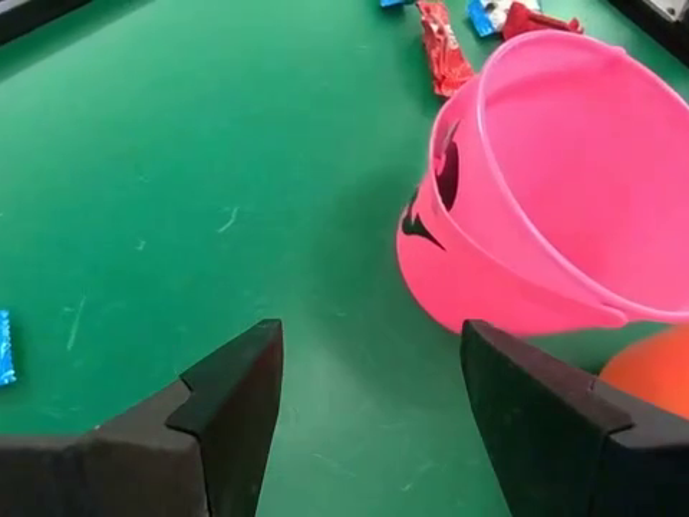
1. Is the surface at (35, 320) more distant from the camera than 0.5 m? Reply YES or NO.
NO
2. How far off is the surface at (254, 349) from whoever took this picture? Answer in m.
0.086 m
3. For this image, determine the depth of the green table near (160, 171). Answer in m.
0.259 m
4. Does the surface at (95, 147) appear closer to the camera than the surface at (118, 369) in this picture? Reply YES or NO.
NO
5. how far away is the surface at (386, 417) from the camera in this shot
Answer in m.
0.248 m
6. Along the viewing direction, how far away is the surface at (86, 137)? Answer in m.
0.253 m
